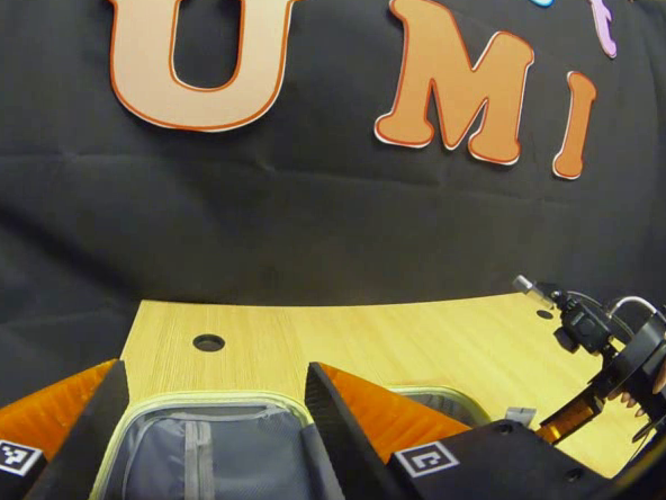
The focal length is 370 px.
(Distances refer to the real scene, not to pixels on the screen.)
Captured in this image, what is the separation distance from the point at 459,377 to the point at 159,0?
2.639ft

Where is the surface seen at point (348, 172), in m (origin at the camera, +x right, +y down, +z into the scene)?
(0.030, -0.146, 0.602)

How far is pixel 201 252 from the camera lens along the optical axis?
0.633 metres

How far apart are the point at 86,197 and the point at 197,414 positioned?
0.450 metres

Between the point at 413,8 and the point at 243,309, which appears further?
the point at 243,309

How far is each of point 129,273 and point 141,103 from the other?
36.2 centimetres

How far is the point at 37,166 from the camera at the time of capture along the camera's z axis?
0.439 meters

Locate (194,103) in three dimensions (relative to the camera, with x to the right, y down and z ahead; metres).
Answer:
(-0.204, -0.260, 0.483)

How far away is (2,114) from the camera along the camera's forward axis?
36.6cm

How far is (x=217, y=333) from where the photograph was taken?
595 mm

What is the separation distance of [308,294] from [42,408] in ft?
2.141

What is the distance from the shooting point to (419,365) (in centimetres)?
55.4

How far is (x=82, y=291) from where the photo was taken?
1.902ft

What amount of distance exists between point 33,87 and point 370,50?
1.853 feet

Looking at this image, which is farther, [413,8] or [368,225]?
[368,225]

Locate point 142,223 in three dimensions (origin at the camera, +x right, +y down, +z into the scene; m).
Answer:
(-0.333, -0.050, 0.567)

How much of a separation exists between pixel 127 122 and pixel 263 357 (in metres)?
0.487

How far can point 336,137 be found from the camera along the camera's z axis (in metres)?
0.565

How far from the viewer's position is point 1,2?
26.3 centimetres

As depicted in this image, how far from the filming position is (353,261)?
702 millimetres

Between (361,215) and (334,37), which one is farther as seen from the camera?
(361,215)
